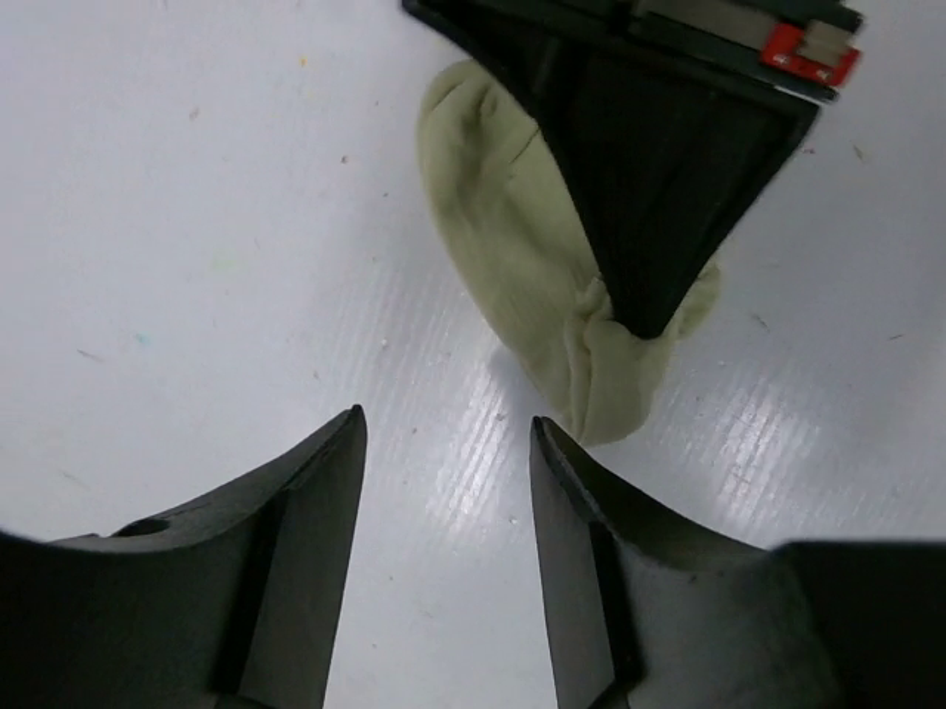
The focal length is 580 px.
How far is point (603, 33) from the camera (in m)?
0.127
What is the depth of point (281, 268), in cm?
24.1
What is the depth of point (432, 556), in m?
0.235
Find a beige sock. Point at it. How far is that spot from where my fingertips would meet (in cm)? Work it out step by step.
Where the fingertips would meet: at (447, 427), depth ≈ 14.9 cm
Beige sock: at (507, 220), depth ≈ 19.6 cm
Forward = object depth - fingertip depth = 19.6 - 14.9 = 4.7 cm
Right of the fingertips ≈ 1.8 cm
Down from the fingertips ≈ -6.4 cm
Distance = √(forward² + right² + down²) = √(4.7² + 1.8² + (-6.4)²) = 8.1 cm
